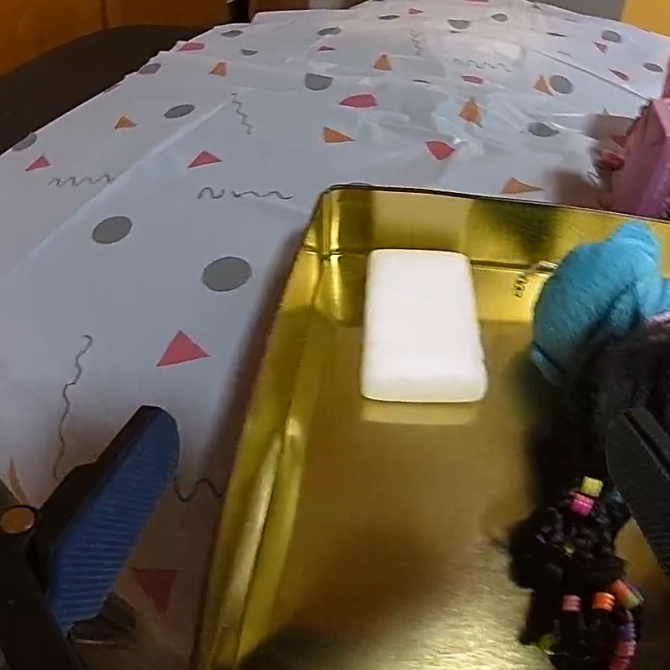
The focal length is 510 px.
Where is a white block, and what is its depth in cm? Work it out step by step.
Position in the image: (422, 337)
Edge pixels: (364, 326), (479, 326)
Span in the image = 479 - 364 = 115 px
Actual span ≈ 5.8 cm
Depth = focal length · actual span / span in the image = 510 · 5.8 / 115 = 25.7 cm
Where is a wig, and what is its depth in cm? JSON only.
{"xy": [589, 545], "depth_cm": 16.3}
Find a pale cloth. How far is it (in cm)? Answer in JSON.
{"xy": [230, 144], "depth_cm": 41.9}
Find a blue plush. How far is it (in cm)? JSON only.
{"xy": [614, 286], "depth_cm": 22.7}
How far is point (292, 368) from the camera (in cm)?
24.1
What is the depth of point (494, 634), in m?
0.162
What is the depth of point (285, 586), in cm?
17.3
